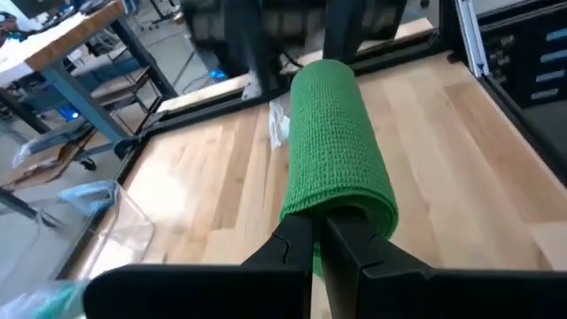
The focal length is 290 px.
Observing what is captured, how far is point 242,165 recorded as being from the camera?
0.534 meters

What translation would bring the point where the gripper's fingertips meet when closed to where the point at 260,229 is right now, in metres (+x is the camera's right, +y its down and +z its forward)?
(-0.047, 0.078, 0.307)

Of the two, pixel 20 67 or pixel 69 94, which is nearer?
pixel 20 67

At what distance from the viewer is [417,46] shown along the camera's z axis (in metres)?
0.572

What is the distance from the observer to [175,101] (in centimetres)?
83.7

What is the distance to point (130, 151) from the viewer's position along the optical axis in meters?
0.705

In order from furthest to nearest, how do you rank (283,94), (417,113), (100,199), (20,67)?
(20,67) → (283,94) → (100,199) → (417,113)

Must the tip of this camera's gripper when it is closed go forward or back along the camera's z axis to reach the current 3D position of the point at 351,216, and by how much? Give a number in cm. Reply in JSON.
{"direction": "back", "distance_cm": 2.3}

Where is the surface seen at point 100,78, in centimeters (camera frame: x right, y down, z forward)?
(-113.2, -51.0, 174.3)

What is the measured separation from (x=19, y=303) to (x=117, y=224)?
18.4 centimetres

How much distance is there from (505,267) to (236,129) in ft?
1.649

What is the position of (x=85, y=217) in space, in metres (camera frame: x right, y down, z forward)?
(-0.389, 0.109, 0.554)

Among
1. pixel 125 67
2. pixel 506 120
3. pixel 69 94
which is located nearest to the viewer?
pixel 506 120

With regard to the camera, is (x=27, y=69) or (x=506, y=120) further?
(x=27, y=69)

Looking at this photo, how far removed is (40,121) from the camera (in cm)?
218.5

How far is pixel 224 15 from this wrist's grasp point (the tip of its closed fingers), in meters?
0.185

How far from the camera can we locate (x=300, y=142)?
117mm

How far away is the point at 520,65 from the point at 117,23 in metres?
1.814

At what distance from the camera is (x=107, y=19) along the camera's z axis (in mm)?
1434

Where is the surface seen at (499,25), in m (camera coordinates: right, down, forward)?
(0.385, -0.245, 0.511)

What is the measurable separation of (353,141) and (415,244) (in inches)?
10.48

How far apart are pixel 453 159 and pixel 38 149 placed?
2.552 m

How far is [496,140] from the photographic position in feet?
1.237

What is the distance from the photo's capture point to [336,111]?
123mm

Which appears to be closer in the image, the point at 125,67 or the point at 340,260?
the point at 340,260

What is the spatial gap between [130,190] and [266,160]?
31.7cm

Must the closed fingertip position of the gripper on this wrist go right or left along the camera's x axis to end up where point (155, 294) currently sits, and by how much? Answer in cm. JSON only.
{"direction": "left", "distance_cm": 2.6}
